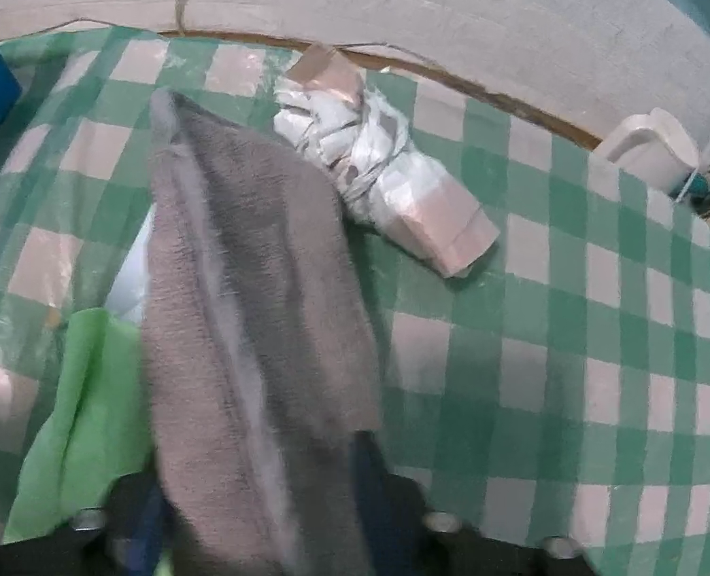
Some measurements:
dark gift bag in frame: No.
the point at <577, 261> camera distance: 0.229 meters.
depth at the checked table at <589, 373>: 0.211 meters.
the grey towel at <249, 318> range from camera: 0.099 meters.
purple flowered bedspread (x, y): Not visible.
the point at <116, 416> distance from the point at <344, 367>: 0.075 meters.
